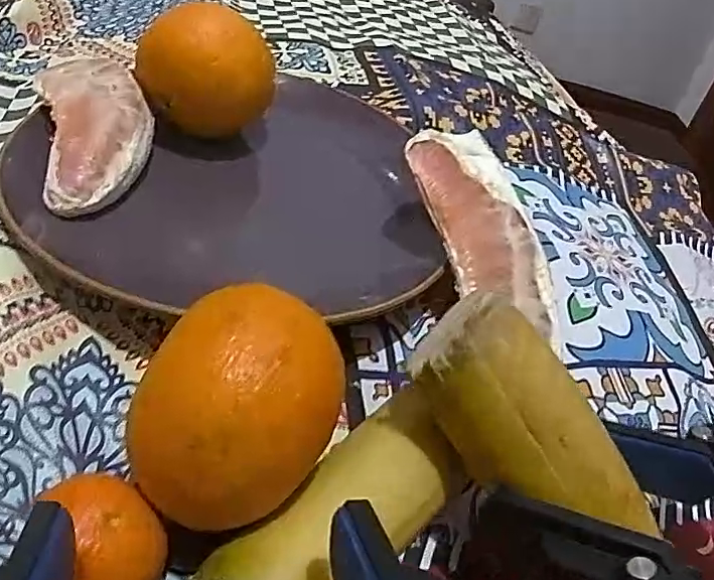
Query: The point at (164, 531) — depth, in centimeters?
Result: About 14.2 centimetres.
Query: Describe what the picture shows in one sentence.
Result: Orange citrus fruits, peeled pinkish citrus segments and yellow banana-like pieces lie on and around a dark plate on a patterned cloth, with parts of a gripper at the bottom edge.
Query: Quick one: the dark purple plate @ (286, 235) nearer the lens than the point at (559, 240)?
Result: Yes.
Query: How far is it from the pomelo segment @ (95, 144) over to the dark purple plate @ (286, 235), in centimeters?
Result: About 8.6 centimetres.
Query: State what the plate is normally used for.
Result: Holding or serving food.
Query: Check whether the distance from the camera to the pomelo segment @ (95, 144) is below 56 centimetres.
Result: Yes.
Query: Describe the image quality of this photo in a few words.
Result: Slightly soft and grainy, but clear enough.
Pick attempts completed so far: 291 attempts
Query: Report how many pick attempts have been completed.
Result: 291 attempts have been completed so far.
